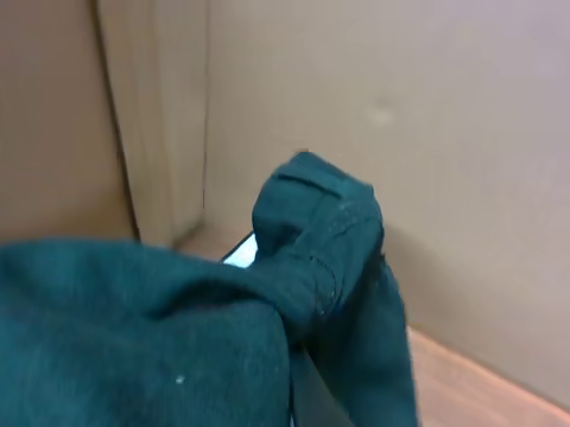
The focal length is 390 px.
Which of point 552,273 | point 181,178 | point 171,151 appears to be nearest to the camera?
point 552,273

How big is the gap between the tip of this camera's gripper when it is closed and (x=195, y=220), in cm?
43.7

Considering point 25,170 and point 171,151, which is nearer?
point 25,170

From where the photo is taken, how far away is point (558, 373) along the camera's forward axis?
392 mm

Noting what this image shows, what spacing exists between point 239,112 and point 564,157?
0.28 metres

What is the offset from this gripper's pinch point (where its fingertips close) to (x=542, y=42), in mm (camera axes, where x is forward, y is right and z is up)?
(137, 157, 136)

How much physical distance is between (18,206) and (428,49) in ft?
1.06

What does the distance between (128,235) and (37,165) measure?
152mm

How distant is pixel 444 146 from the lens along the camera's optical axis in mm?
302

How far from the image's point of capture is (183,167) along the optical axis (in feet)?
1.46

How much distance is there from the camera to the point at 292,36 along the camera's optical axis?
0.31m

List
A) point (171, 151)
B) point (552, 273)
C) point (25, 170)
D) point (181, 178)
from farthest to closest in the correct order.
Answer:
point (181, 178) → point (171, 151) → point (552, 273) → point (25, 170)

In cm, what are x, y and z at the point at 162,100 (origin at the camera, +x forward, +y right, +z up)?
(36.9, -12.0, 11.0)

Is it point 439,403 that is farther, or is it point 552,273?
point 439,403

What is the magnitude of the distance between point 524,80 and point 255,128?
0.763ft

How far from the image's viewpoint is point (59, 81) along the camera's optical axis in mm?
279

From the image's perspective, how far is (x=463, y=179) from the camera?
312mm

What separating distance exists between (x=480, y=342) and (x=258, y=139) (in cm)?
32.3

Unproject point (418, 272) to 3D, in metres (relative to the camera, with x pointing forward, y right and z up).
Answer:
(0.401, 0.137, -0.060)

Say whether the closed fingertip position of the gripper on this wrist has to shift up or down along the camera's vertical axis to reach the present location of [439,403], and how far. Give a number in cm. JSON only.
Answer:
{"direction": "down", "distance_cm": 16.2}

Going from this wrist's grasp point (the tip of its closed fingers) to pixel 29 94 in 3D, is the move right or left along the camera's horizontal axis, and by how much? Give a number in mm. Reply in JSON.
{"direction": "left", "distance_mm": 176}

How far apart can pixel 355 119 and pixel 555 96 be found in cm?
13.8

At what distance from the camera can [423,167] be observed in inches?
12.77

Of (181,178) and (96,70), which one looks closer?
(96,70)

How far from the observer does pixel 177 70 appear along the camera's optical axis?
0.36 m

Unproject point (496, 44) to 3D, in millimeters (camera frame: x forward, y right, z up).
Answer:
(245, 133, 106)

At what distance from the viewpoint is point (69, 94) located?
0.29 metres
